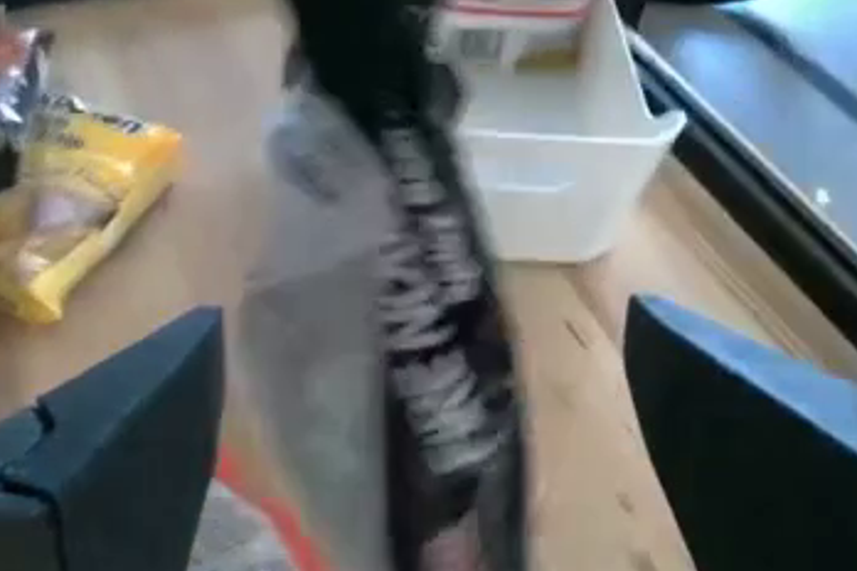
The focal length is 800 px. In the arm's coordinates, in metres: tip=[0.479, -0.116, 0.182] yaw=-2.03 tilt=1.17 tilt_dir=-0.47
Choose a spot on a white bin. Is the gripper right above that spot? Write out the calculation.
White bin: pixel (552, 141)
Going straight down, the gripper lands at: (424, 373)
Offset right in the picture ≈ 0.068 m
Offset up in the picture ≈ 0.167 m
Picture right, in the arm's axes = (cos(yaw), sin(yaw)) = (cos(-2.03), sin(-2.03)) = (-0.443, -0.896)
Picture up, in the arm's axes = (-sin(yaw), cos(yaw)) = (0.896, -0.443)
Move = offset right * picture right + offset up * picture up = 0.068 * (-0.443, -0.896) + 0.167 * (0.896, -0.443) = (0.120, -0.135) m
New position = tip + move = (0.479, -0.116) + (0.120, -0.135) = (0.599, -0.251) m
Length of the move = sqrt(0.120^2 + (-0.135)^2) = 0.181 m
Lined up (within 0.02 m)? 0.181 >= 0.02, so no
